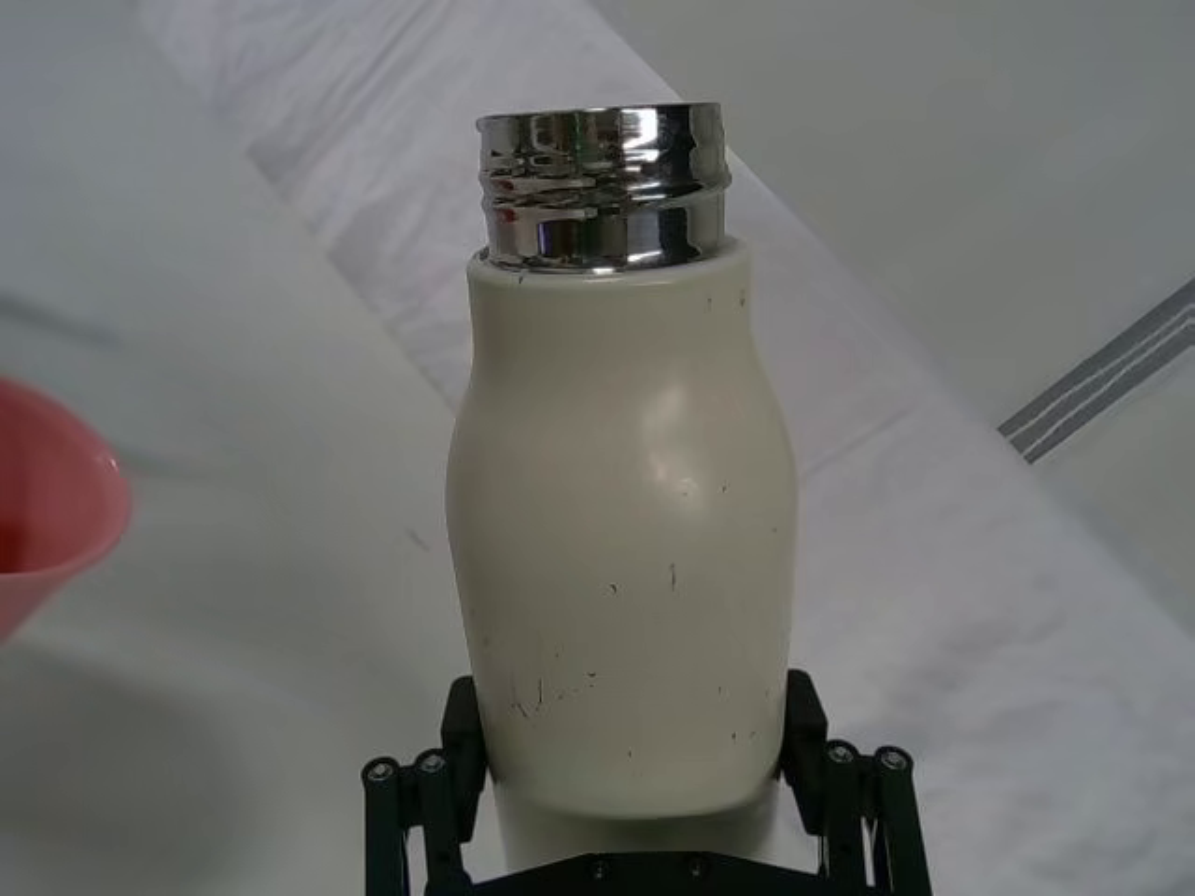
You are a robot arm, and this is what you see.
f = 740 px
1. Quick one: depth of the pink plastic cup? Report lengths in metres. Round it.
0.20 m
